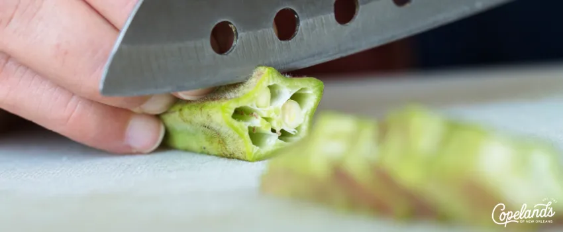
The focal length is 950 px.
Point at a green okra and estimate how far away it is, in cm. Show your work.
Position in the image: (245, 116)
Edges: (164, 138), (320, 99)
Size in pixels = √((320 − 164)² + (138 − 99)²) = 161 px
True size ≈ 3.7 cm
Distance from the camera = focal length × true size / size in pixels = 950 × 3.7 / 161 = 21.8 cm
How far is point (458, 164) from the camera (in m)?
0.16
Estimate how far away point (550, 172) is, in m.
0.16
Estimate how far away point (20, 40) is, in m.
0.22
